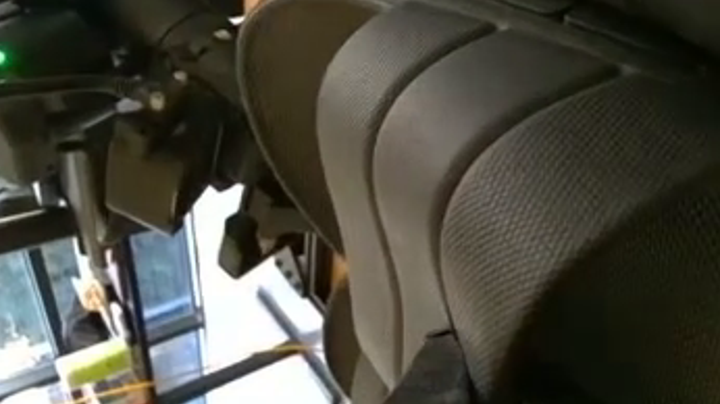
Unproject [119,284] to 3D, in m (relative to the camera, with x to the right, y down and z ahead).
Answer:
(-0.726, 0.253, 2.099)

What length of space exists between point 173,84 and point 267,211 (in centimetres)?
8.6

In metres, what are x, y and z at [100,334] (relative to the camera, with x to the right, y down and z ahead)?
(-0.975, 0.504, 2.603)

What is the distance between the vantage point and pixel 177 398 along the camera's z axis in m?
3.08

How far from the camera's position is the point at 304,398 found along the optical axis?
3394mm

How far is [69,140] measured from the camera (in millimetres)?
345

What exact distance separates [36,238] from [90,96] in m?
0.75

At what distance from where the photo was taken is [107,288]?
2.25m

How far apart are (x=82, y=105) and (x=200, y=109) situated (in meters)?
0.07

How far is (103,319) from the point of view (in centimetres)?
259.7

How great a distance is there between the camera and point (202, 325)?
12.144ft

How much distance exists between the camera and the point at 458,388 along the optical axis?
0.263ft

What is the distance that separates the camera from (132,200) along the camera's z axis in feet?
1.04

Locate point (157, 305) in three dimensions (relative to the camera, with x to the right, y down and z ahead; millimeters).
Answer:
(-1063, 549, 3621)

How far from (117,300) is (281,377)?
59.34 inches

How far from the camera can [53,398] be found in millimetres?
3887
